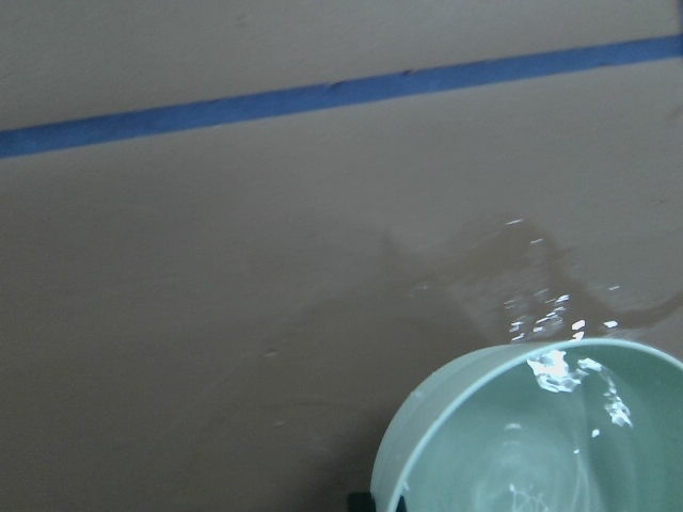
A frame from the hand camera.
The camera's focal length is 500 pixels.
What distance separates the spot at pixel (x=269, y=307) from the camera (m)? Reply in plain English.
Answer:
Maybe 0.197 m.
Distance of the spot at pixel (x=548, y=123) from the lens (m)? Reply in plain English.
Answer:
I'd estimate 0.212 m.
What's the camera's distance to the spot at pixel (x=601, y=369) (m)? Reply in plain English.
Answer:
The camera is 0.182 m from the spot at pixel (x=601, y=369).
